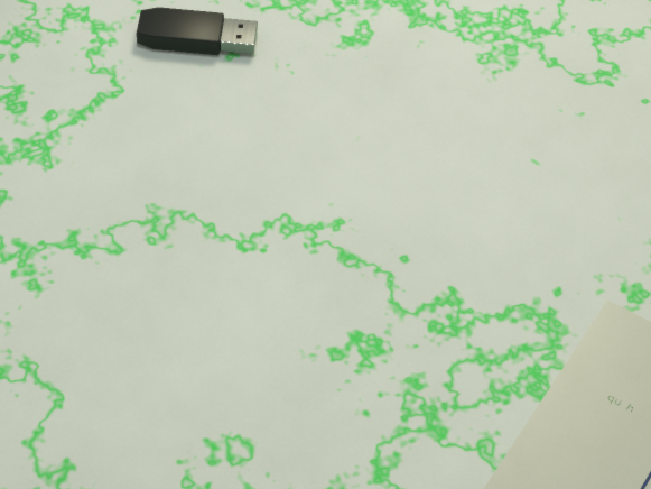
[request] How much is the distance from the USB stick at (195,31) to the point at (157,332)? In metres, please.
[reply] 0.12 m
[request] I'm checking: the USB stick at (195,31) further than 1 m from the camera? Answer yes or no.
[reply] no
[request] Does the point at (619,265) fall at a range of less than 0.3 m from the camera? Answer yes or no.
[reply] no
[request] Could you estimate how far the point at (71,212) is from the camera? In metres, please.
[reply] 0.56 m
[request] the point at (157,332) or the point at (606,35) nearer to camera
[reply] the point at (157,332)
